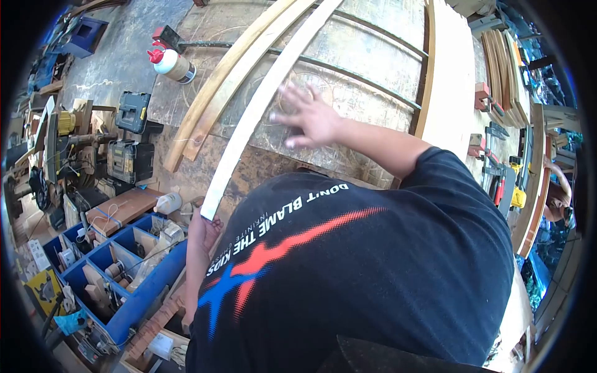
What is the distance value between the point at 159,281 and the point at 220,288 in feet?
3.017

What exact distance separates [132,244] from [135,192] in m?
0.595

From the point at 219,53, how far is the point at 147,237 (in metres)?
1.148

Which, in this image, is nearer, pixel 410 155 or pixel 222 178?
pixel 410 155

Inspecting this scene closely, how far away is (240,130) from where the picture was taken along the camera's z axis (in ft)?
1.437

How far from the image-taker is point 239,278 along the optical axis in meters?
0.213

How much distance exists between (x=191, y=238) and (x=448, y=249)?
0.532m

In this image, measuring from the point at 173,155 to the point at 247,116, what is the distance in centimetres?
23.0

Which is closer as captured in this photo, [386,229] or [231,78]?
[386,229]

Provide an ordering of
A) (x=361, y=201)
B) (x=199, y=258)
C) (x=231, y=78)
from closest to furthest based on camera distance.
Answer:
(x=361, y=201) < (x=231, y=78) < (x=199, y=258)

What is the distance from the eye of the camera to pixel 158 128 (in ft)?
4.206

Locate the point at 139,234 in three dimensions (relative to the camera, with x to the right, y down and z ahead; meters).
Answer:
(-1.015, 0.277, 0.935)

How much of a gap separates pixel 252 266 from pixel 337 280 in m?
0.116

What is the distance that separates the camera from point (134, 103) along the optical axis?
97.2 cm

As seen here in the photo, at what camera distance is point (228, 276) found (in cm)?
22.3

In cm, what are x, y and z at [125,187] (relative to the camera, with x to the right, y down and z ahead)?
(-149.9, -4.7, 121.1)

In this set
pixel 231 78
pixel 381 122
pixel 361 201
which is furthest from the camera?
pixel 381 122

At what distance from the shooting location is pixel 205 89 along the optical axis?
0.401 metres

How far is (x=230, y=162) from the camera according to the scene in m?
0.457

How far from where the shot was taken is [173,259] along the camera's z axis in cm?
94.4

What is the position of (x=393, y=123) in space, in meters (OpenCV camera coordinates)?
(0.305, -0.212, 0.507)

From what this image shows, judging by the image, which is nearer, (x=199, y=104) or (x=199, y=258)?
(x=199, y=104)

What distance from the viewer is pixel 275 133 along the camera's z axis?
1.683 ft
